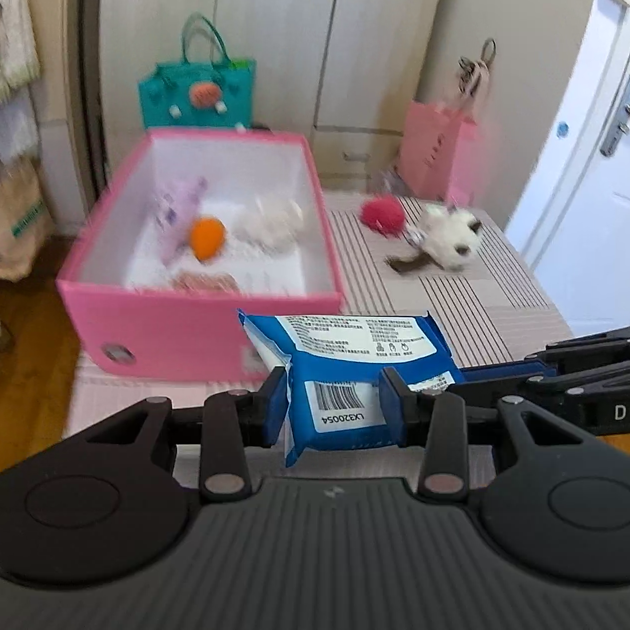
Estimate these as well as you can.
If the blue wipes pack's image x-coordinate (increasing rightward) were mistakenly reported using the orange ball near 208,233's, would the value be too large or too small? too small
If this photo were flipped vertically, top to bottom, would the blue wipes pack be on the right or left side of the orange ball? right
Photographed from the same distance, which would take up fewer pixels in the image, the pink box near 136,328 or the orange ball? the orange ball
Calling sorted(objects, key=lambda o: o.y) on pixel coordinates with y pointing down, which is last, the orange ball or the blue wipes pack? the blue wipes pack
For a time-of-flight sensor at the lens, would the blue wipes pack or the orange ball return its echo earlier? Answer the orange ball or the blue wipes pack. the blue wipes pack
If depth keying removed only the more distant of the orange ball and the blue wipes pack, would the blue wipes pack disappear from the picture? no
